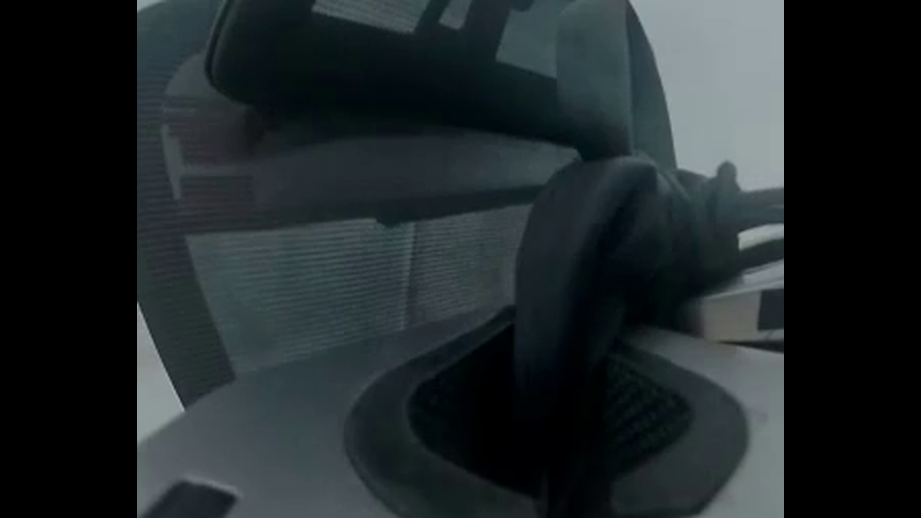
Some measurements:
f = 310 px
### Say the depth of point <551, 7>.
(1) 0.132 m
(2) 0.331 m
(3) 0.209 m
3

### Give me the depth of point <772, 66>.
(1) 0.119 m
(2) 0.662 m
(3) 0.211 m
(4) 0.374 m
4

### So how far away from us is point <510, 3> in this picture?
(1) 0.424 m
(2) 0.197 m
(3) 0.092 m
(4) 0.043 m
2

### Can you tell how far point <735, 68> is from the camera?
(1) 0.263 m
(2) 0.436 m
2

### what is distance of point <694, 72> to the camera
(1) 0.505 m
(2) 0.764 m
1

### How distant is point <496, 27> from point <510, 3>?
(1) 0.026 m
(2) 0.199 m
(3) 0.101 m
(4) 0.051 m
1

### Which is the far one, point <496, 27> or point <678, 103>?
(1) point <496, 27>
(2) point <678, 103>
2

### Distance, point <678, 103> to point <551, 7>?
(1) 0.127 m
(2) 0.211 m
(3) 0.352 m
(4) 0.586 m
4

